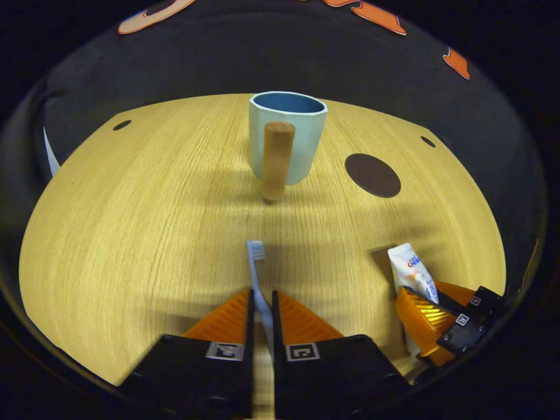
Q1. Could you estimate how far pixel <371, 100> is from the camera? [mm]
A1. 413 mm or so.

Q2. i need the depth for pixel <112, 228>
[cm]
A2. Approximately 17.3 cm.

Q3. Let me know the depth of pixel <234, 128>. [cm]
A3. About 30.7 cm.

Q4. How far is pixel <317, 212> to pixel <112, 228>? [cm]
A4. 27.0 cm or so.

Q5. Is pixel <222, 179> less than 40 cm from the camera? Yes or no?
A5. Yes.

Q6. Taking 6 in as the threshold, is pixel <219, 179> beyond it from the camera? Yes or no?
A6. Yes.

